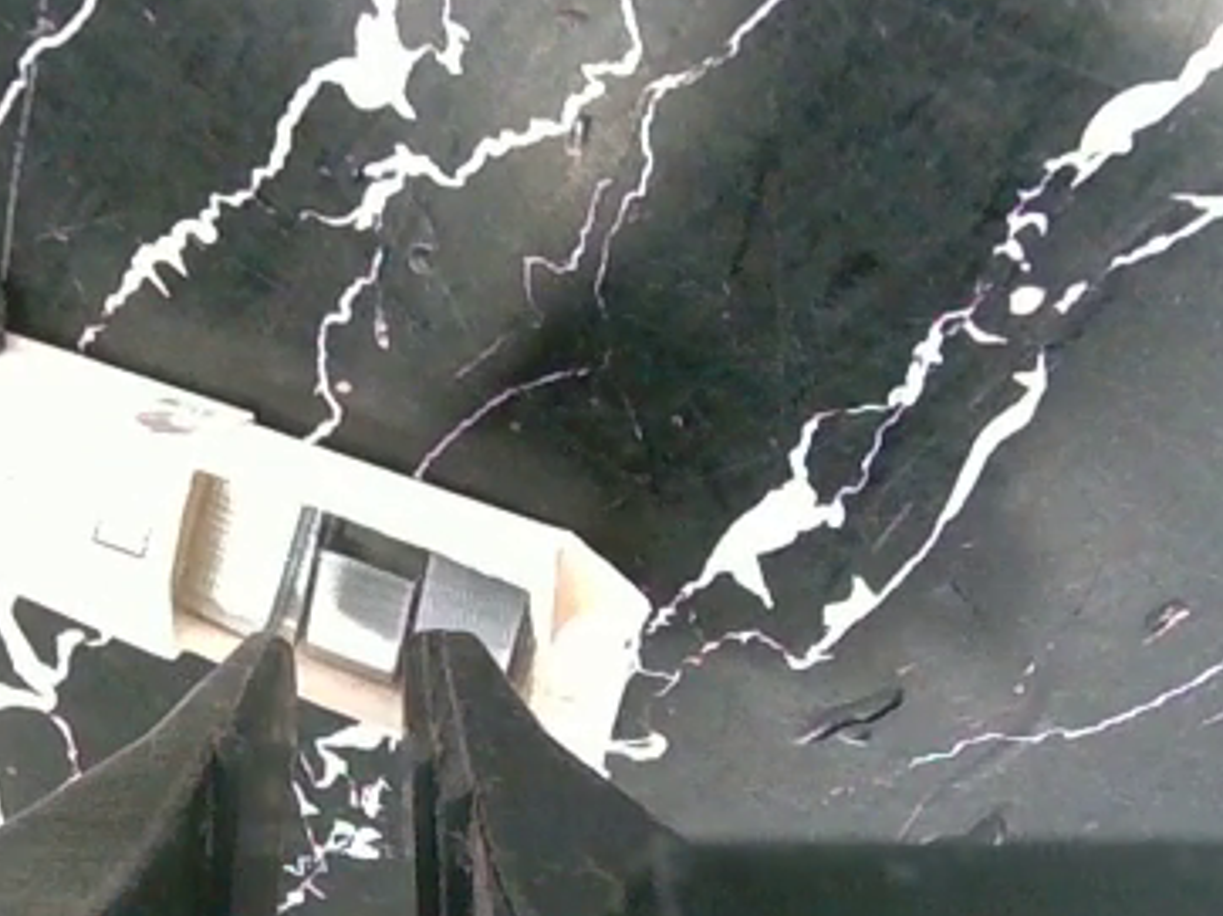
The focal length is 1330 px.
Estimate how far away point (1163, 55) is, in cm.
11.3
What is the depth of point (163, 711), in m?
0.113
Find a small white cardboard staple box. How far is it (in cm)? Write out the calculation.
Pixel: (92, 491)
Edges: (165, 653), (252, 419)
Size in pixels = sqrt((252 - 165)**2 + (653 - 419)**2) = 250 px
Real size ~ 3.0 cm
Depth = focal length * real size / size in pixels = 1330 * 3.0 / 250 = 16.0 cm
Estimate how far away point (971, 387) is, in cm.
13.2
